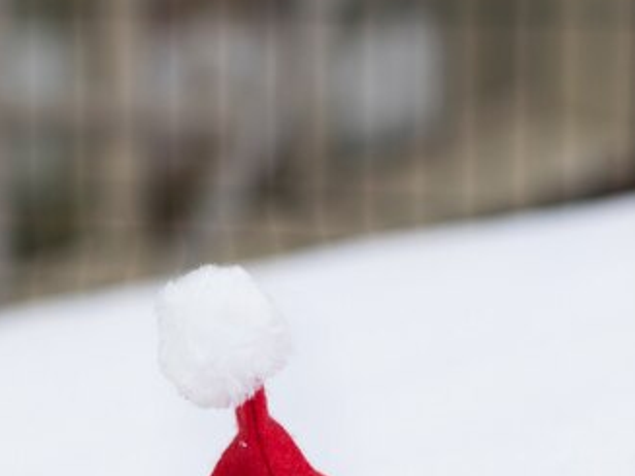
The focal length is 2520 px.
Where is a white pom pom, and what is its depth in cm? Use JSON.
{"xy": [218, 335], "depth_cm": 87.7}
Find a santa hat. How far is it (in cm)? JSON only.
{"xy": [235, 375], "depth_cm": 87.9}
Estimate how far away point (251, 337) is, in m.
0.879
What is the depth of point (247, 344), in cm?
87.8
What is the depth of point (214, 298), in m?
0.879
